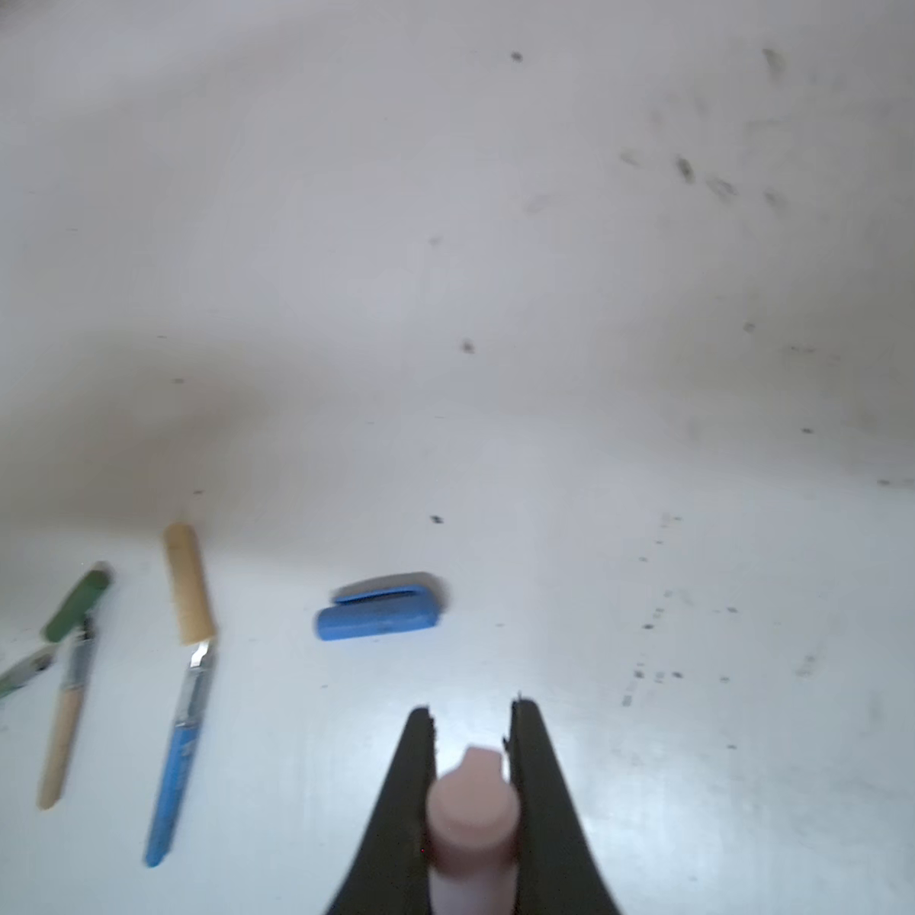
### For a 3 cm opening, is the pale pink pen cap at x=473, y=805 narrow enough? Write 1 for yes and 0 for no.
1

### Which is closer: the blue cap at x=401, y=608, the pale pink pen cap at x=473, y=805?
the pale pink pen cap

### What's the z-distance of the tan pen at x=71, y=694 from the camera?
30.3 cm

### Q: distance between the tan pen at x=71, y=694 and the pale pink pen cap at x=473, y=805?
34.5 cm

